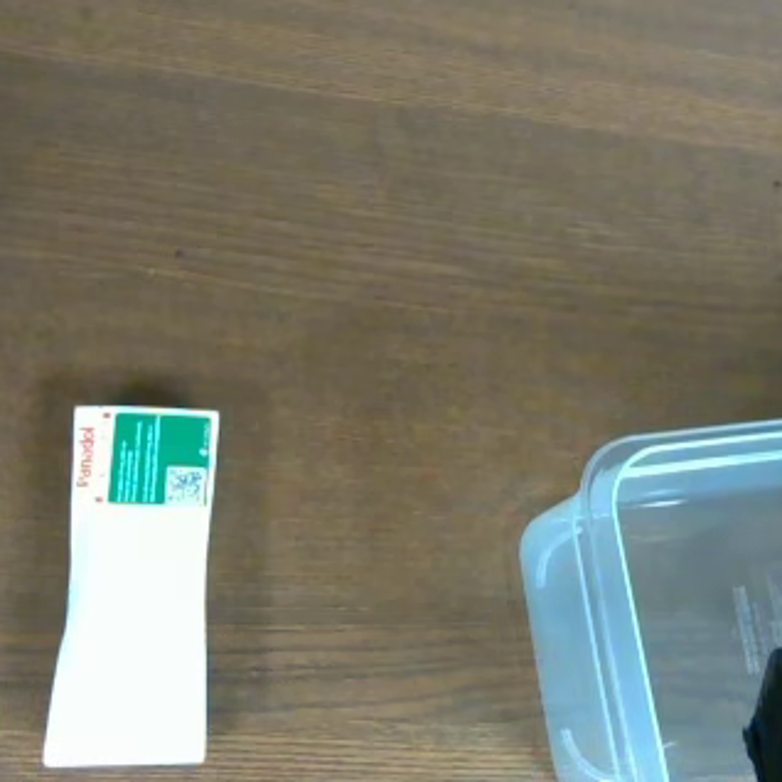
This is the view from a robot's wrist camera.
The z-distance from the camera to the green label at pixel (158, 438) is 284 millimeters.
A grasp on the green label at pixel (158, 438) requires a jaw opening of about 33 millimeters.
